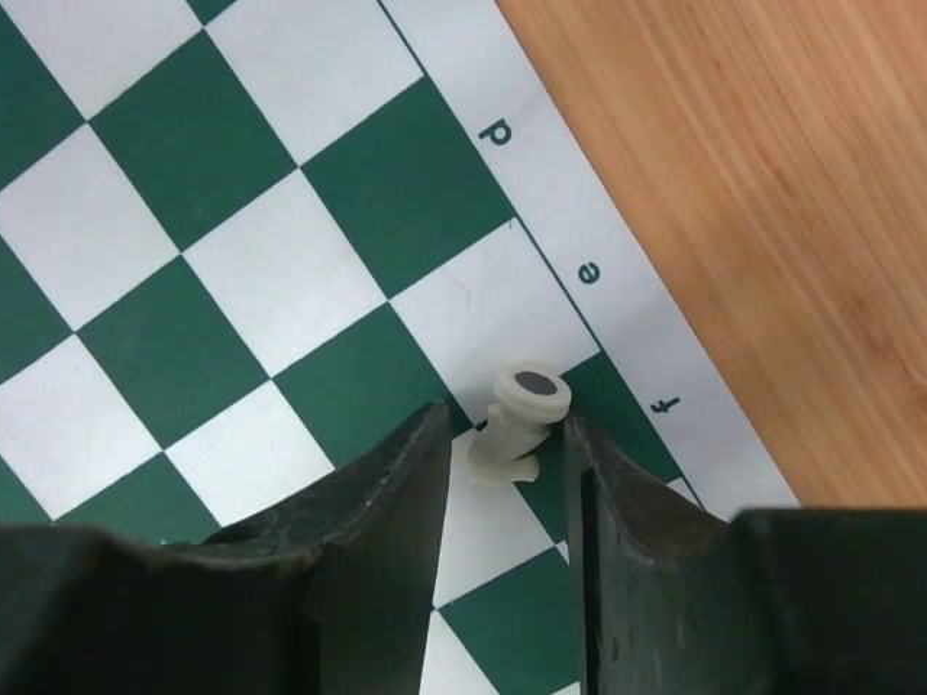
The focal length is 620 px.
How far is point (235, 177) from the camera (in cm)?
14.6
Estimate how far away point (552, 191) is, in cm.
14.1
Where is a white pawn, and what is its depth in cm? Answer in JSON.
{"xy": [532, 391], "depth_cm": 14.2}
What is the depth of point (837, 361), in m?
0.145
